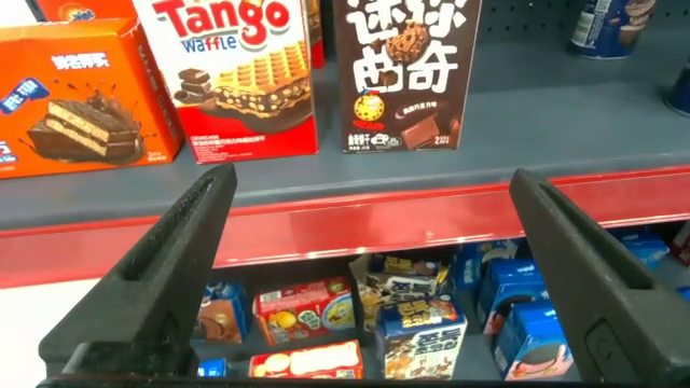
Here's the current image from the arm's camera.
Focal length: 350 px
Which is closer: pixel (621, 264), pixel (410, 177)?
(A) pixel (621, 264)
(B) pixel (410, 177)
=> A
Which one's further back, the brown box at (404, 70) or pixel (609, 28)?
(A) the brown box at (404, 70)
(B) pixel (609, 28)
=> B
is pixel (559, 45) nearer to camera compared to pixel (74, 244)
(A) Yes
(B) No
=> B
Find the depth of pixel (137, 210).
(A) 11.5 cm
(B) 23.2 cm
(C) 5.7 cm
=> B
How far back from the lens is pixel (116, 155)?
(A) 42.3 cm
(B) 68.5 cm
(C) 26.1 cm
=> C
